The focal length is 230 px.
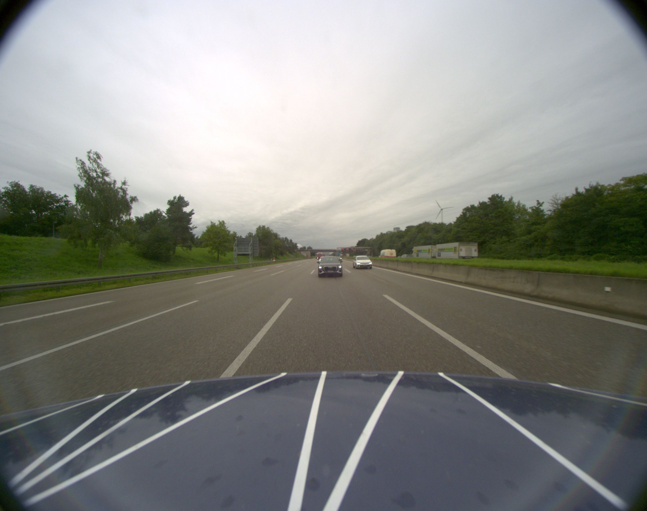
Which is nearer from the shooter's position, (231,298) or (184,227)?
(231,298)

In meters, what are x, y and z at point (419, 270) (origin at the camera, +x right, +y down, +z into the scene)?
(6.77, 0.91, 16.30)

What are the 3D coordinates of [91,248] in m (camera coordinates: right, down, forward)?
(-28.73, -1.17, 28.02)

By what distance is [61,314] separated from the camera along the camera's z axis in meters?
7.63

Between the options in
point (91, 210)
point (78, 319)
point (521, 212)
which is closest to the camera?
point (78, 319)

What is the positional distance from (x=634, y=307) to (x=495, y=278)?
13.4ft

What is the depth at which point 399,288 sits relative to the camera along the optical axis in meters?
10.9

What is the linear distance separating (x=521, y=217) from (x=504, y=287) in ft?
206

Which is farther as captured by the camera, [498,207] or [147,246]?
[498,207]

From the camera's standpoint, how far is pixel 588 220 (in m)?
32.1

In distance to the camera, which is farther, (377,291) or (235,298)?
(377,291)

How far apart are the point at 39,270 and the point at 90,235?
8108mm

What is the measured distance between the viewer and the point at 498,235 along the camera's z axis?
52.4 metres

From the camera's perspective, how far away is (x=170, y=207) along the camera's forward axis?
38205 millimetres

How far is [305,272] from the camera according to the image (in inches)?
920

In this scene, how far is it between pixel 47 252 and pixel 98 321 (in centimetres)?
2628

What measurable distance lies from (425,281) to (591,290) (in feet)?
23.7

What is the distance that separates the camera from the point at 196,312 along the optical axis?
7208 mm

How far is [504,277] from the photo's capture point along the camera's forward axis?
27.9ft

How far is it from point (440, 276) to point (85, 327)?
1484 cm

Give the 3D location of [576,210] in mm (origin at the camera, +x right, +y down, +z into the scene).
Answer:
(36006, -6786, 32535)

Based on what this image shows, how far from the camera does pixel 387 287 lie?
1123cm

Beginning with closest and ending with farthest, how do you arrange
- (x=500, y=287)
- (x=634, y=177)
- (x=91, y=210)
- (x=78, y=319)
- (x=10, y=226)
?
(x=78, y=319) < (x=500, y=287) < (x=91, y=210) < (x=634, y=177) < (x=10, y=226)
